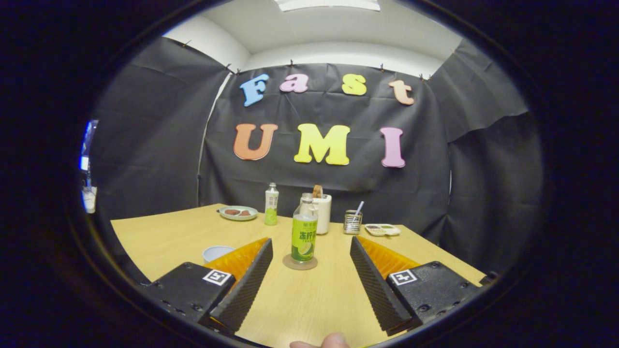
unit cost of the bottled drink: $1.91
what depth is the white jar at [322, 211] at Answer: 25.1 inches.
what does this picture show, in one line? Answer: A fisheye view of an open gripper facing bottles and other small items on a wooden table, with black curtains and colourful letters behind.
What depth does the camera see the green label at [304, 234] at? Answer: 13.8 inches.
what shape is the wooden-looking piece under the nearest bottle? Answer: round, like a disc
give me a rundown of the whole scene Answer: A gripper with two dark jaws is open over a light wood table, with a green-labelled bottle standing between them. Behind it are another bottle, a plate, a white container, a patterned cup and a small tray. Black cloth covers the walls, with colourful letters spelling Fast UMI on it.
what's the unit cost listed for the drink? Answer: The listed unit cost is $1.91.
